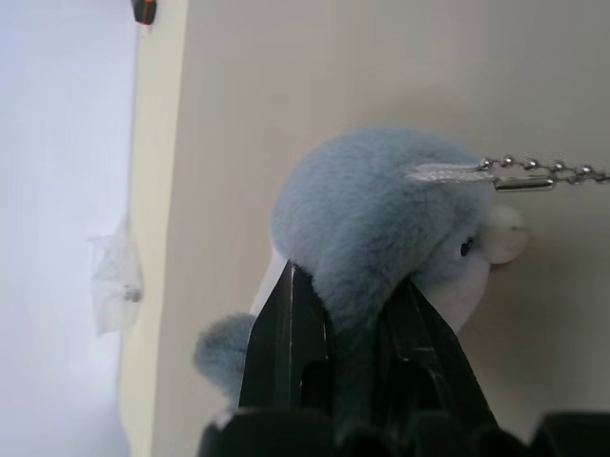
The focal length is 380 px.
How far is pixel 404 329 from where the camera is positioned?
0.06 m

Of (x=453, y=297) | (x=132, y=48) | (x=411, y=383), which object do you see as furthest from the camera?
(x=132, y=48)

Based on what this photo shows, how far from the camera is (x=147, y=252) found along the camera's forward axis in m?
0.50

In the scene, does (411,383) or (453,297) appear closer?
(411,383)

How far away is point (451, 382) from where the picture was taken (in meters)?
0.06

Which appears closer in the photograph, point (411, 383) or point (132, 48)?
point (411, 383)

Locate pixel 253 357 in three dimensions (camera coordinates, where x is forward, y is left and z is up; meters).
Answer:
(0.063, 0.009, -0.021)

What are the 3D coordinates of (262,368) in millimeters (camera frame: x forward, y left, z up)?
(61, 7, -23)

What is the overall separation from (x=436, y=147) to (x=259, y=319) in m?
0.05

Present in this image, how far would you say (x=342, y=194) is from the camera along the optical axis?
73 mm

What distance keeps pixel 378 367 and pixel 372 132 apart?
0.160 ft

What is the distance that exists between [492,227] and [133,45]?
2.029 feet

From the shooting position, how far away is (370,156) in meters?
0.08

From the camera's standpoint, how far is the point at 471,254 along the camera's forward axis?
86 millimetres

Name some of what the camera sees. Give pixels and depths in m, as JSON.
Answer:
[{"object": "fluffy grey zip charm", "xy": [382, 219], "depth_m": 0.068}]

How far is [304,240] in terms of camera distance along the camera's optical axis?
0.252ft

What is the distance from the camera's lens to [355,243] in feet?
0.22
